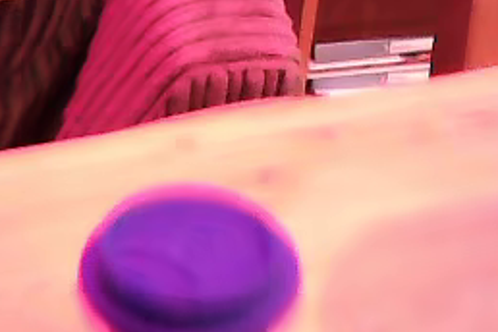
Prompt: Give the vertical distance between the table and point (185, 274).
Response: 1.8 inches

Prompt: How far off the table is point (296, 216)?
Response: 0.0 inches

